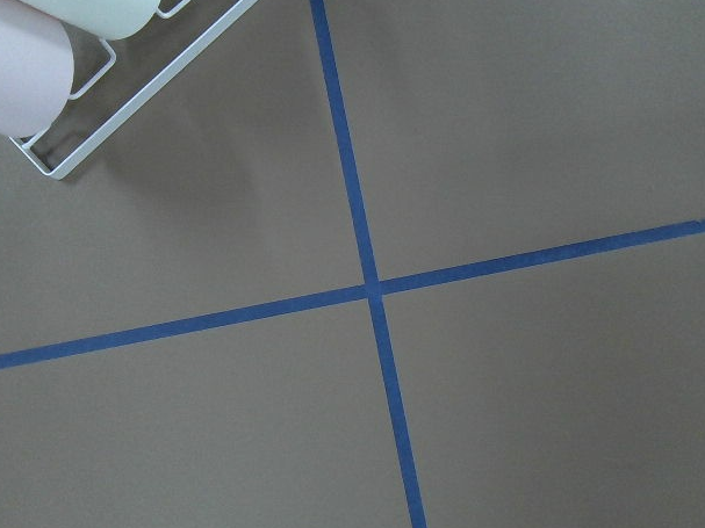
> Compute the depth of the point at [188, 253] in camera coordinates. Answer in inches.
Estimated at 15 in.
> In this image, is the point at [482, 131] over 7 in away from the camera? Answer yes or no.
Yes.
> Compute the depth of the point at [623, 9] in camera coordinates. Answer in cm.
39 cm.
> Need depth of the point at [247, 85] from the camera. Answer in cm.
Roughly 39 cm from the viewpoint.
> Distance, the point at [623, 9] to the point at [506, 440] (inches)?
Roughly 12 in.
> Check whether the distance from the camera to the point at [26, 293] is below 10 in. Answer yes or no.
No.
